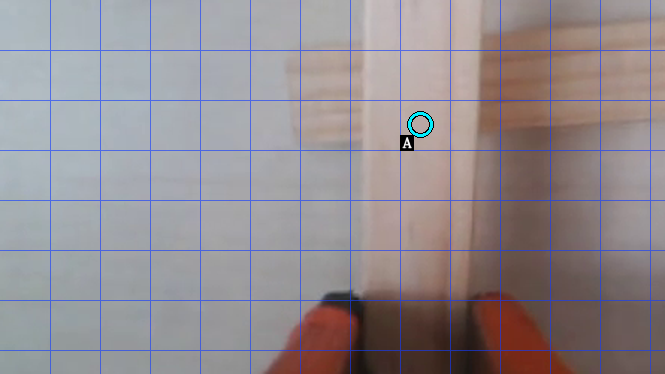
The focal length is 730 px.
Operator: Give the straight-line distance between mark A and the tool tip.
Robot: The gap is 3.8 cm.
